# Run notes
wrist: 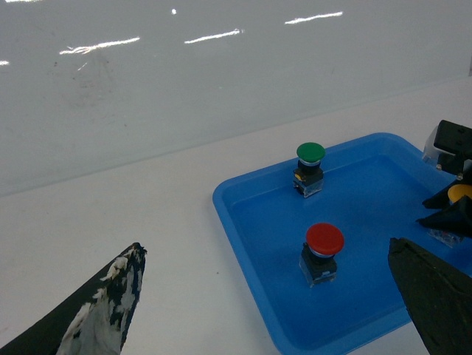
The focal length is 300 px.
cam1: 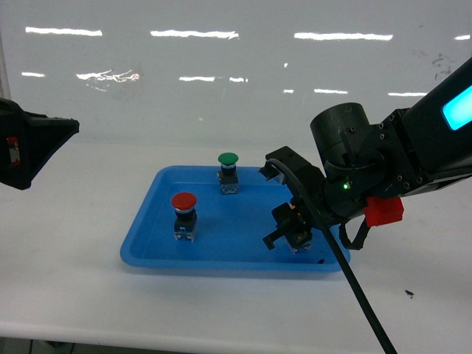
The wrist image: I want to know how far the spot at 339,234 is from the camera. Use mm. 300 mm
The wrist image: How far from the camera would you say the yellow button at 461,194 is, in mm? 326 mm
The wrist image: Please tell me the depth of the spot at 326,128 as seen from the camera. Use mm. 569 mm
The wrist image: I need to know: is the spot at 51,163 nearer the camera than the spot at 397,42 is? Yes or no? yes
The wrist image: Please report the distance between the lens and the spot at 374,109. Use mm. 604 mm
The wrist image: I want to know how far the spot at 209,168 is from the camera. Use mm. 508 mm
